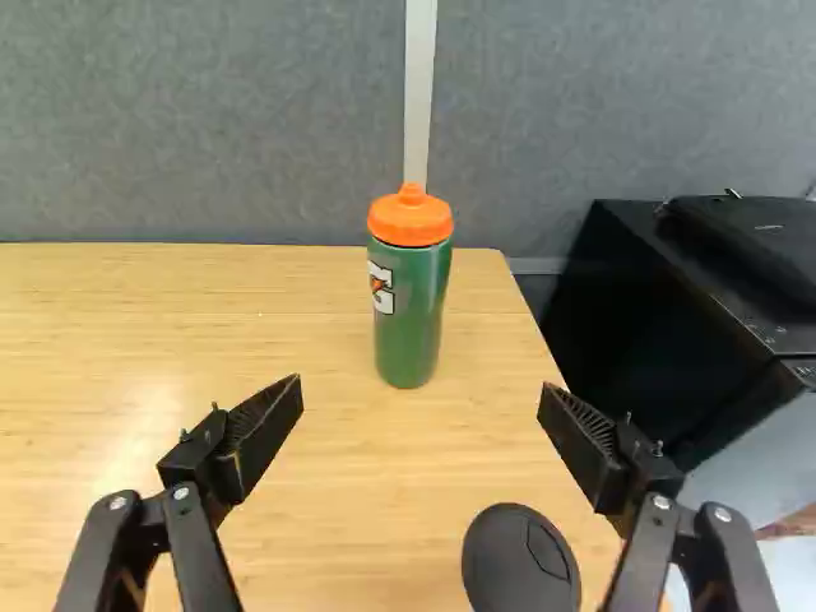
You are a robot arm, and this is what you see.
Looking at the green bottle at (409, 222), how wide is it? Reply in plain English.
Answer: The estimated width of the green bottle at (409, 222) is 6.7 cm.
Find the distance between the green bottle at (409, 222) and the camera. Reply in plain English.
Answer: The camera is separated from the green bottle at (409, 222) by 23.5 cm.
